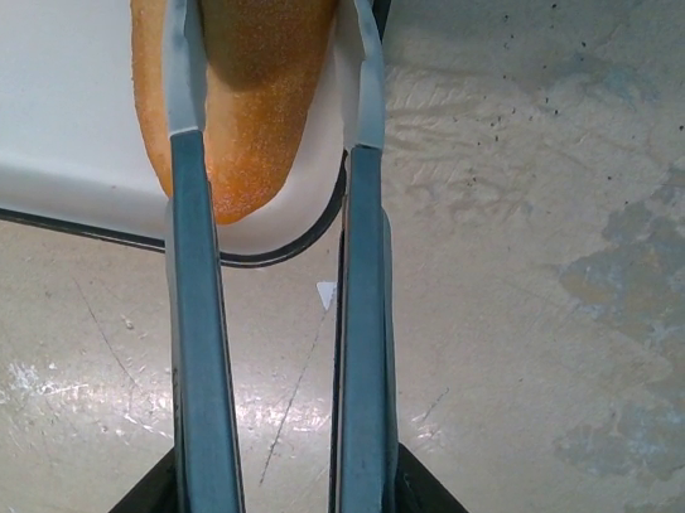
up or down in the picture so the gripper points at the loaf at (x=256, y=125)
Up
tcp to the loaf at (x=256, y=125) along the approach axis, how far
(in mm)
About 92 mm
sideways offset the loaf at (x=256, y=125) vs gripper
(in mm)
Left by 11 mm
